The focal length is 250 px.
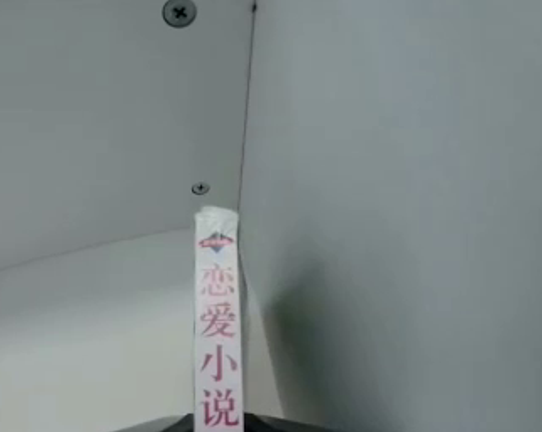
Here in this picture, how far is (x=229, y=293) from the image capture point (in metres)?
0.095

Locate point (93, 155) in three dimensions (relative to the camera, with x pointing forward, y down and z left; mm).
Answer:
(147, -47, 114)

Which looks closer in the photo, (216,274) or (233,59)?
(216,274)

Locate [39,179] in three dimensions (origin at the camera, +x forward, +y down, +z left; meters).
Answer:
(0.141, -0.037, 0.160)

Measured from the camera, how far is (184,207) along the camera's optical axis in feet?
0.727

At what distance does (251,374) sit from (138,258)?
0.153 meters

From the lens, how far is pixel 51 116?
115 millimetres

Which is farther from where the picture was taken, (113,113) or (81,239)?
(81,239)

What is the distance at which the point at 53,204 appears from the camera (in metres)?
0.163

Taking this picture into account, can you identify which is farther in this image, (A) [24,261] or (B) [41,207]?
(A) [24,261]

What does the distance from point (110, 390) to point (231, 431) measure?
0.161 m

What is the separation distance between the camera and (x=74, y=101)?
116mm

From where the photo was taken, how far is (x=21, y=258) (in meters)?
0.191

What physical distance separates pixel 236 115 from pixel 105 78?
0.078 m

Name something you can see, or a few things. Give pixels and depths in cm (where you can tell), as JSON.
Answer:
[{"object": "side wall", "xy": [487, 195]}, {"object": "book", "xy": [217, 362], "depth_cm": 8.3}]

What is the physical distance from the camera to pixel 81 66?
0.340ft

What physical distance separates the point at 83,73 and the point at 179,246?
6.60 inches

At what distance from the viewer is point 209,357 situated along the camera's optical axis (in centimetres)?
8.3
